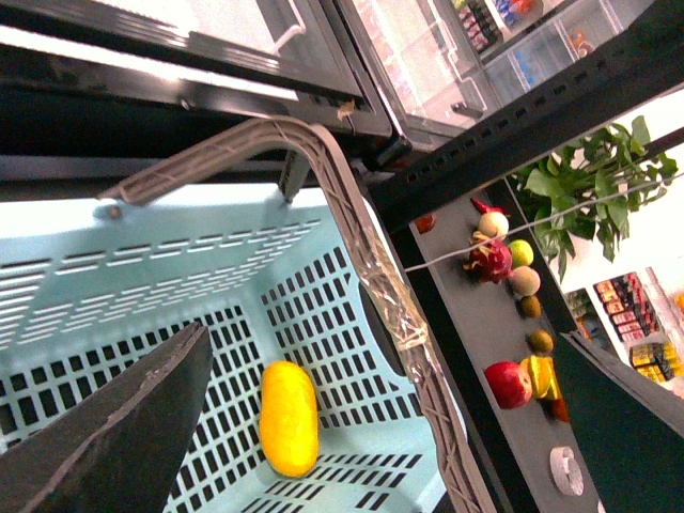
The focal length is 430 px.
depth from camera for pixel x=341, y=113
A rough figure will do. Write numbers in words. -> Fifty-five centimetres
If you measured from the camera, how much farther would pixel x=573, y=97 be than pixel x=105, y=442? A rough figure will do. Write numbers in words. -> Forty-four centimetres
Quick one: depth of pixel x=410, y=469? A rough figure will do. Write numbers in words. -> Thirty-eight centimetres
Give the 3D distance separating pixel x=435, y=437 and pixel x=105, y=442. A rough figure will do. Write numbers in words. -> Sixteen centimetres
what depth is pixel x=92, y=407 at
A rough figure will do. Write numbers in words. -> Seven centimetres
What's farther from the viewpoint: pixel x=382, y=119 or pixel x=435, y=437? -> Pixel x=382, y=119
